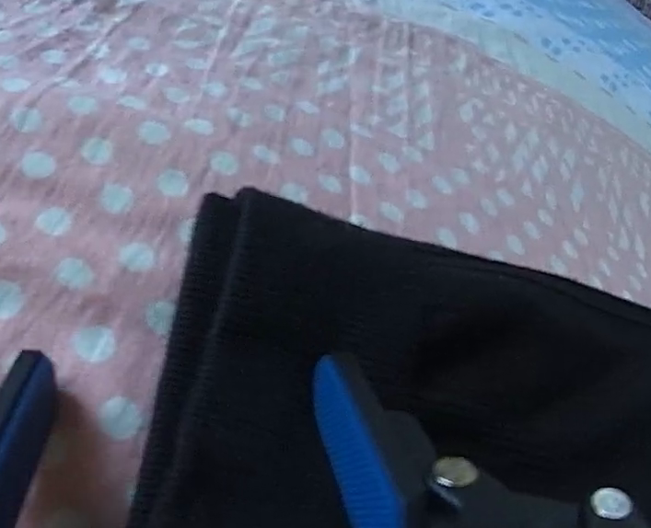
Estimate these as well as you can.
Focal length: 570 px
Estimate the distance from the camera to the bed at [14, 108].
149 mm
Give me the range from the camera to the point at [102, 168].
151 mm
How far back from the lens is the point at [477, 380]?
141 mm
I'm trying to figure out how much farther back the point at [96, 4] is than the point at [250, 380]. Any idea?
93 mm
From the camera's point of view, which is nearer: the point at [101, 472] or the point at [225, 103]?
the point at [101, 472]
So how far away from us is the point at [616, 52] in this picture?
617 mm
